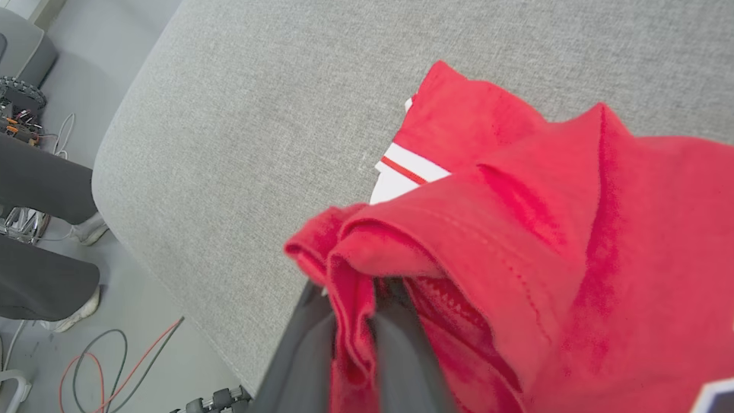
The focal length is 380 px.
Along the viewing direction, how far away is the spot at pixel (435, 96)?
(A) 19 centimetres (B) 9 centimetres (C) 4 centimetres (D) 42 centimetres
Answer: A
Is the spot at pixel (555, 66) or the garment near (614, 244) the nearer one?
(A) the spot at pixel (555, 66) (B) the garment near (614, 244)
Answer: B
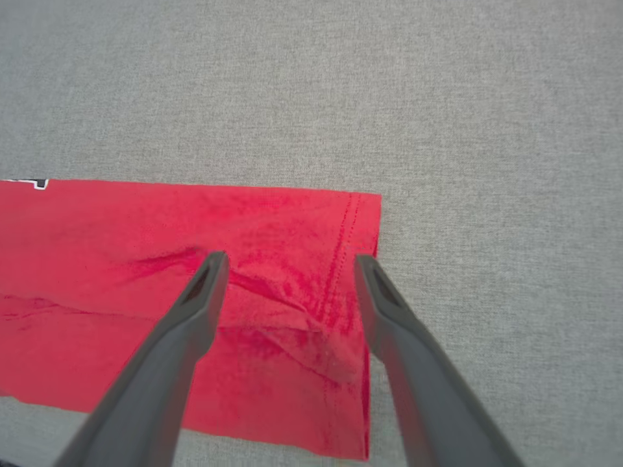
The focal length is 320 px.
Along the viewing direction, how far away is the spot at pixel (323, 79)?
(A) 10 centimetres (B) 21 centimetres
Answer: B
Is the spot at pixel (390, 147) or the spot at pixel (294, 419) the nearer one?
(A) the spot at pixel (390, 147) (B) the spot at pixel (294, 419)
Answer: B
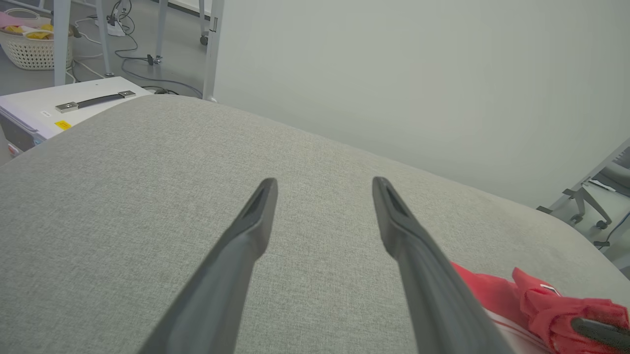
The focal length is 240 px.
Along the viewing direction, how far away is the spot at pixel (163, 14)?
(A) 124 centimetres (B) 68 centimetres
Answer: A
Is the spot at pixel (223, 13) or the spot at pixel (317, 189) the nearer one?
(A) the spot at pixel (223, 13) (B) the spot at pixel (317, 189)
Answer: B
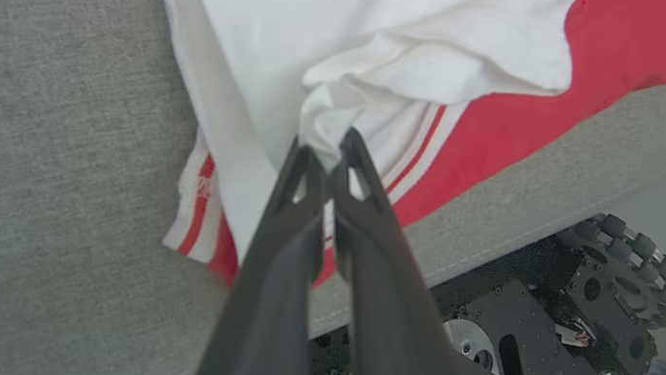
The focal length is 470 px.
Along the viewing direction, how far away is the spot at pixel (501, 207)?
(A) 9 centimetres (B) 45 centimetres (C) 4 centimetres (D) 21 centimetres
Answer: D
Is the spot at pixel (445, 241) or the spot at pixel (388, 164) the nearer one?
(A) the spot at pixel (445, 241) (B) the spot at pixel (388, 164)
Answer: B
